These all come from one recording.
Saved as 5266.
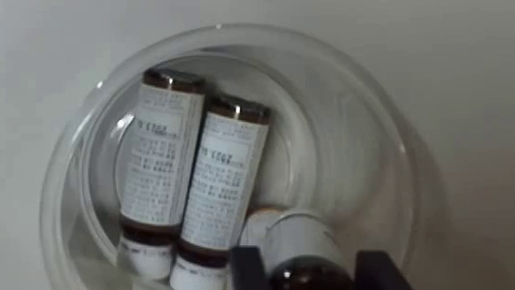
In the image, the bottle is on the left.
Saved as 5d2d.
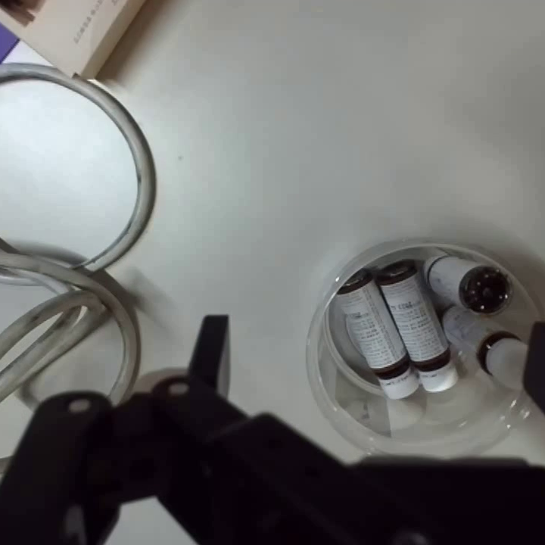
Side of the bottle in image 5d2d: right.
